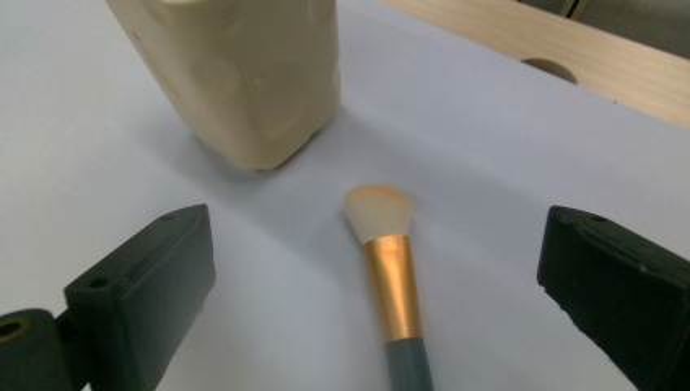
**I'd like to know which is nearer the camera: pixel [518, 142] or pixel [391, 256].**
Pixel [391, 256].

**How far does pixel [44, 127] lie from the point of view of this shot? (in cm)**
23.5cm.

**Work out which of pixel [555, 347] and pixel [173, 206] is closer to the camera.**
Pixel [555, 347].

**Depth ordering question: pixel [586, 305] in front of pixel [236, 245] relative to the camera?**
Yes.

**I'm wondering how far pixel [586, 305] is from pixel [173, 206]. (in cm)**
19.5cm.

